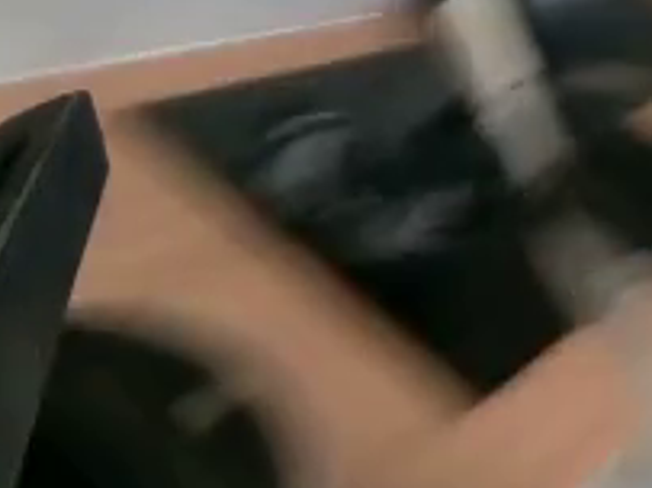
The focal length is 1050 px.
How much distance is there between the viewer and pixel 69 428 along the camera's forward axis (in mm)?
390

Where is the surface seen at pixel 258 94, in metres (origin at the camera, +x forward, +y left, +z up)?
(1.041, 0.067, 0.150)

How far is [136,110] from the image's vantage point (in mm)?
944

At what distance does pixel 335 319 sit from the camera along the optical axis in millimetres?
807

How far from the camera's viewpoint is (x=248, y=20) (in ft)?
3.707

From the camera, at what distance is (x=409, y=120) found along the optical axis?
3.626 ft

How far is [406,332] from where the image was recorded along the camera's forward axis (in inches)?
32.57

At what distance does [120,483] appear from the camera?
14.96 inches

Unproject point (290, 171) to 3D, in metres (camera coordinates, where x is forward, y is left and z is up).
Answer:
(0.947, 0.031, 0.067)

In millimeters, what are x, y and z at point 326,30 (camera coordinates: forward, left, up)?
(1215, 0, 252)

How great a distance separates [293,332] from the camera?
0.778m

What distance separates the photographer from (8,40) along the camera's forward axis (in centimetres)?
92.7
